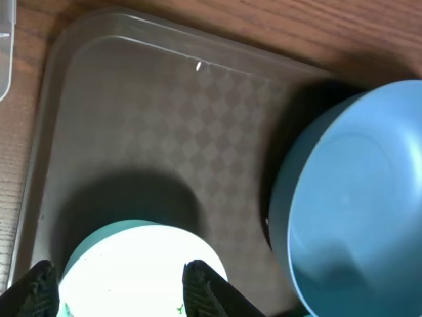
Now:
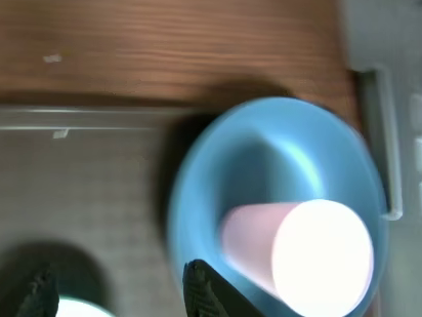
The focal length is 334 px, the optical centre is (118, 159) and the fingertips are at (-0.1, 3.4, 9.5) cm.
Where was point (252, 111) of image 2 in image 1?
[394, 91]
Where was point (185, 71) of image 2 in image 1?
[329, 31]
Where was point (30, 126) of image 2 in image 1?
[171, 49]
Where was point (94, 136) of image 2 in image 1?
[228, 77]
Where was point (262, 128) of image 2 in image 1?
[394, 114]
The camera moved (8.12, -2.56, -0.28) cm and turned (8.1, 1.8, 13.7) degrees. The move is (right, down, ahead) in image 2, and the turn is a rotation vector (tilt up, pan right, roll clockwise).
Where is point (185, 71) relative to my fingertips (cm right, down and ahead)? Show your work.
In image 1: (329, 31)
Lens distortion: small
Corrected for the turn = (329, 31) rotated by (-8.1, -1.8, -13.7) degrees = (276, 43)
Disparity in x = 276 - 185 = 91 px
Pixels from centre = 276 - 118 = 158 px
Depth = (focal length × move right - pixels from centre × move ahead) / disparity = (334 × 8.12 - 158 × (-0.28)) / 91 = (2712.08 - (-44.24)) / 91 = 2756.32 / 91 = 30.3 cm
Right of the camera = (x - centre x) × depth / focal length = (185 - 118) × 30.3 / 334 = 6.1 cm
Down from the camera = (y - centre y) × depth / focal length = (71 - 159) × 30.3 / 334 = -8.0 cm
From the fingertips = (right, down, depth) - fingertips = (6.1, -8.0, 30.3) - (-0.1, 3.4, 9.5) = (6.2, -11.4, 20.8) cm
Between the fingers? no
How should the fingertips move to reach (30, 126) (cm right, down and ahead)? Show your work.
In image 1: (171, 49)
Lens distortion: small
Corrected for the turn = (171, 49) rotated by (-8.1, -1.8, -13.7) degrees = (138, 92)
Disparity in x = 138 - 30 = 108 px
Pixels from centre = 138 - 118 = 20 px
Depth = (focal length × move right - pixels from centre × move ahead) / disparity = (334 × 8.12 - 20 × (-0.28)) / 108 = (2712.08 - (-5.6)) / 108 = 2717.68 / 108 = 25.2 cm
Right of the camera = (x - centre x) × depth / focal length = (30 - 118) × 25.2 / 334 = -6.6 cm
Down from the camera = (y - centre y) × depth / focal length = (126 - 159) × 25.2 / 334 = -2.5 cm
From the fingertips = (right, down, depth) - fingertips = (-6.6, -2.5, 25.2) - (-0.1, 3.4, 9.5) = (-6.5, -5.9, 15.7) cm
Between the fingers? no
